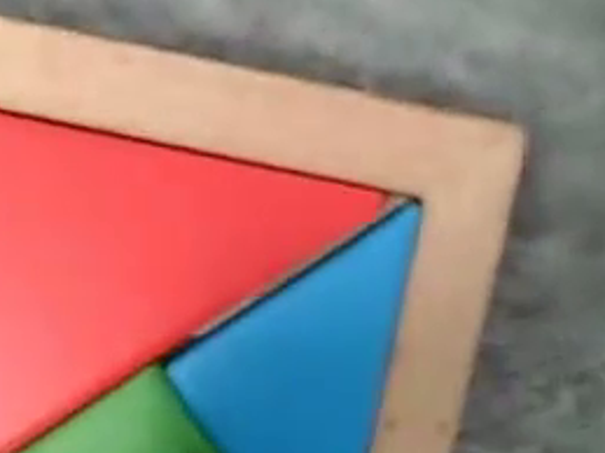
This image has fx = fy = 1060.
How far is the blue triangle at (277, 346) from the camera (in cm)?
12.6
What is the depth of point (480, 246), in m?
0.121
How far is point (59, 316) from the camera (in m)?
0.125
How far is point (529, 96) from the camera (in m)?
0.126
